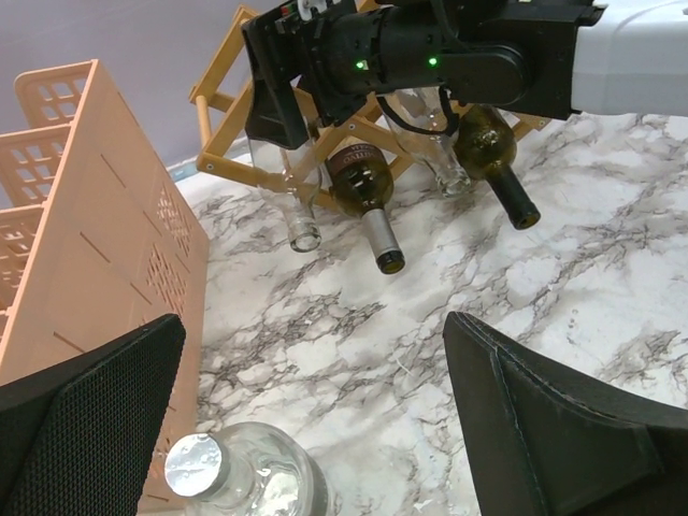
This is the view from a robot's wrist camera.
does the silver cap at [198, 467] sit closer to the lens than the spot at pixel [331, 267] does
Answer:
yes
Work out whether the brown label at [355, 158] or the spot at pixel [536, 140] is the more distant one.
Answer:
The spot at pixel [536, 140], by depth.
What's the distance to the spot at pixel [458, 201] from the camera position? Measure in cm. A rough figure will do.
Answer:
It's 61 cm away.
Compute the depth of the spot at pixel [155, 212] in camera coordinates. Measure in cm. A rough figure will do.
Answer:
47 cm or so.
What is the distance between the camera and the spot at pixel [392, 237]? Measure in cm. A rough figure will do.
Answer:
Around 49 cm.
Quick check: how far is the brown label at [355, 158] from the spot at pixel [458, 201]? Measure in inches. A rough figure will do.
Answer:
7 in
